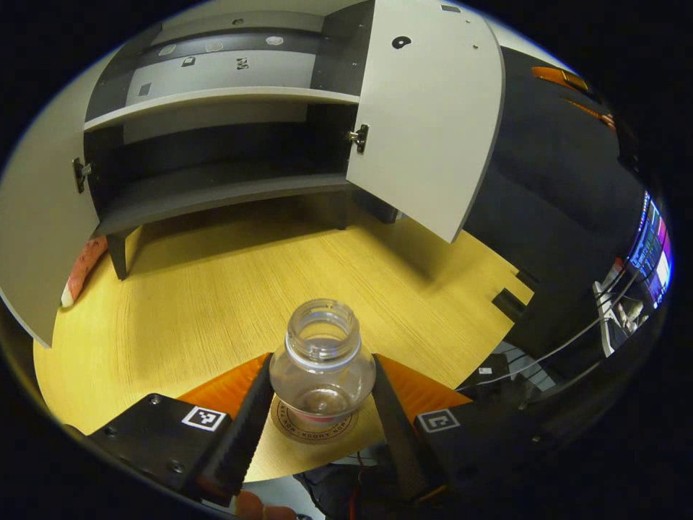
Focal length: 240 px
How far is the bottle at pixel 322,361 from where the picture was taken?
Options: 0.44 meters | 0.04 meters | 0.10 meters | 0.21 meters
0.10 meters
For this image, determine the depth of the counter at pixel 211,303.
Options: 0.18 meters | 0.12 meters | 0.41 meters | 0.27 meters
0.27 meters
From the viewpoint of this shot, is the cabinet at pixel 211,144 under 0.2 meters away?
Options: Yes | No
No
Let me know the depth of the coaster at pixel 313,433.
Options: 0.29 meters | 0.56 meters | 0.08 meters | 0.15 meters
0.15 meters
